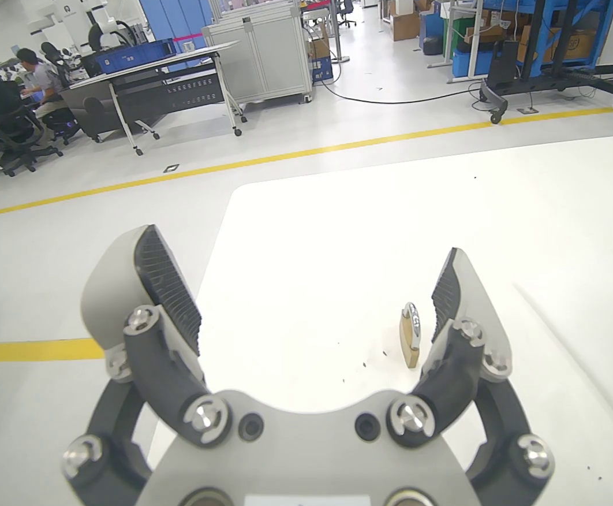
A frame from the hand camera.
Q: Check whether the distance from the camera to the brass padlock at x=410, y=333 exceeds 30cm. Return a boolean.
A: false
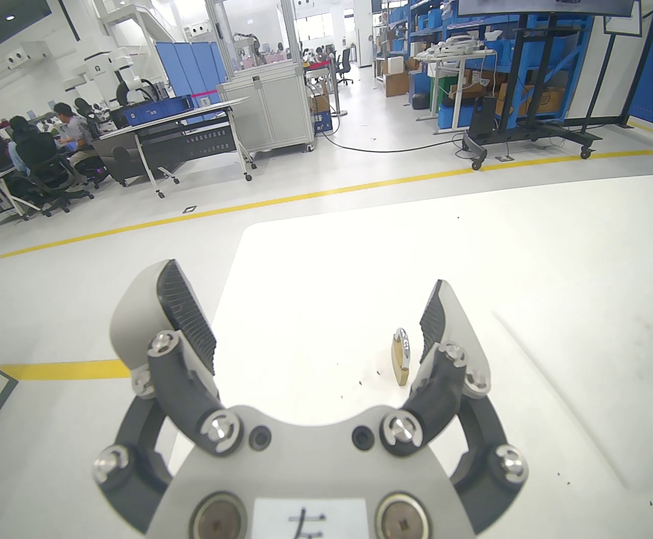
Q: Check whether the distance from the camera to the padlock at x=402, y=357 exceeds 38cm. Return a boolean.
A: false
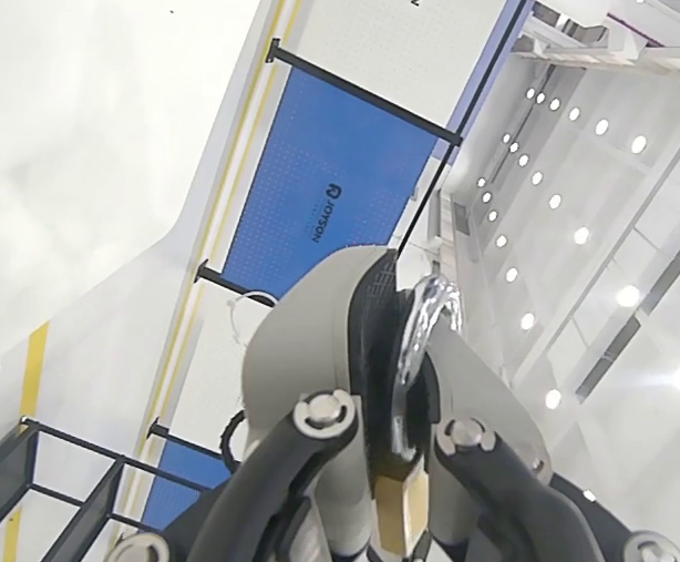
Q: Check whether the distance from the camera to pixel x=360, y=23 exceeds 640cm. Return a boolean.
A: false
